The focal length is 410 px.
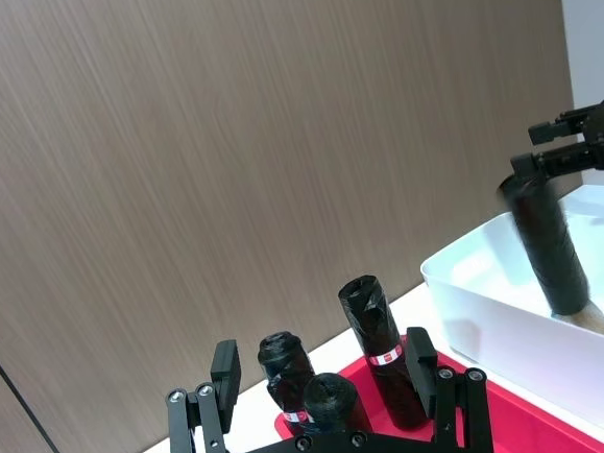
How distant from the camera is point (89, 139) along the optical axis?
0.457m

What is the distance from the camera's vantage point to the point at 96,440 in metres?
0.505

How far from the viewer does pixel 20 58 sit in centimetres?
42.1

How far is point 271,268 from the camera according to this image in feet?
1.880

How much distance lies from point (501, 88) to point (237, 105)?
1.528 ft

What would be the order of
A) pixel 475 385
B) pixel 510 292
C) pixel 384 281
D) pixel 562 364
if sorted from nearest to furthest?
pixel 475 385 < pixel 562 364 < pixel 510 292 < pixel 384 281

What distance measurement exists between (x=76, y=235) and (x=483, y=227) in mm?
508

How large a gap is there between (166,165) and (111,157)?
6.1 centimetres

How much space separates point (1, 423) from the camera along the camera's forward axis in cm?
46.0

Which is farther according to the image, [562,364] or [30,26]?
[30,26]

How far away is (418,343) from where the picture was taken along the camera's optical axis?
6.66 inches

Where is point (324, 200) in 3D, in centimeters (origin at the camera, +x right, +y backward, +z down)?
(3.3, -59.1, -3.7)

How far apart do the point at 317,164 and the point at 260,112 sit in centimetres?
10.8

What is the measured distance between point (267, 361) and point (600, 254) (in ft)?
1.352

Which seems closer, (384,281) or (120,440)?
(120,440)

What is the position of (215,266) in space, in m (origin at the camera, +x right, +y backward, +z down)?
(-0.113, -0.539, 0.052)

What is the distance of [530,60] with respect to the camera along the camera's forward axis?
0.707 m

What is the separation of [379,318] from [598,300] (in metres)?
0.314

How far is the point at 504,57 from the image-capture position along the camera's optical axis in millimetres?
682

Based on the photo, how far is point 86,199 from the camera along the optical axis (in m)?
0.465

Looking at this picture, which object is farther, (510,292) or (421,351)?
(510,292)

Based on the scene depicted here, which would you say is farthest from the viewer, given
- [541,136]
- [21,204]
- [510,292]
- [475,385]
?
[510,292]

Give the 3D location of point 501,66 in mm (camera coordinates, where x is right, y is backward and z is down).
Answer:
(339, -683, -272)
